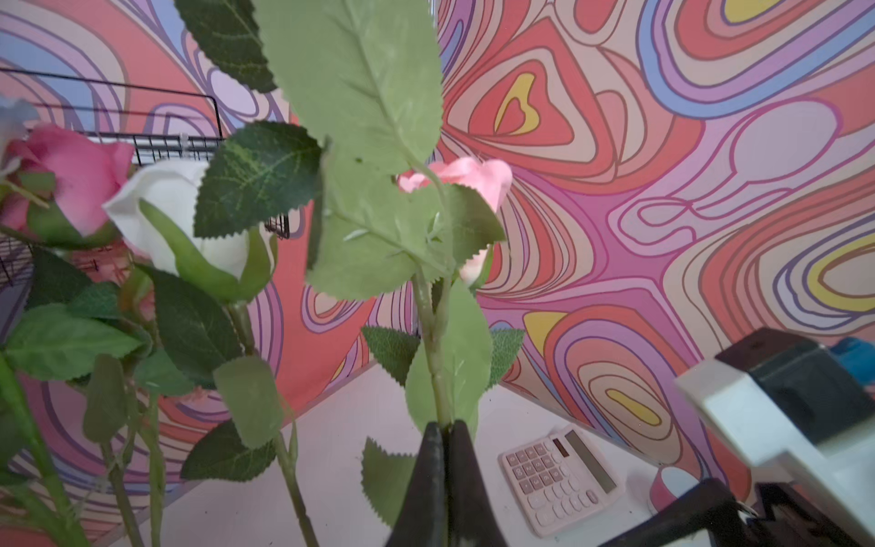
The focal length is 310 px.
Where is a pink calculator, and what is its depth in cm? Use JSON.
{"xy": [566, 485], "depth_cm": 45.6}
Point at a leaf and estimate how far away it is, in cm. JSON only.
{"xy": [220, 458], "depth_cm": 12.8}
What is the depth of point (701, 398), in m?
0.128
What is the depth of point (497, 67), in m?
0.574
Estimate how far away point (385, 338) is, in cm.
14.6
